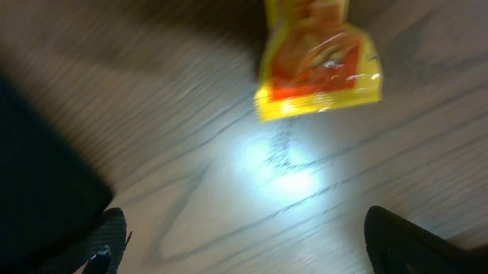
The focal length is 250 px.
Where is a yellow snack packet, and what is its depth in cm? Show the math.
Location: (321, 76)
Opposite edges: (261, 60), (378, 60)
Size in the image = 378 - 261 = 117 px
Physical size ≈ 5.8 cm
Distance = focal length × physical size / size in the image = 250 × 5.8 / 117 = 12.4 cm
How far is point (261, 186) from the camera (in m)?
0.182
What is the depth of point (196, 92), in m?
0.157
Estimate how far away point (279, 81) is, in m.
0.124
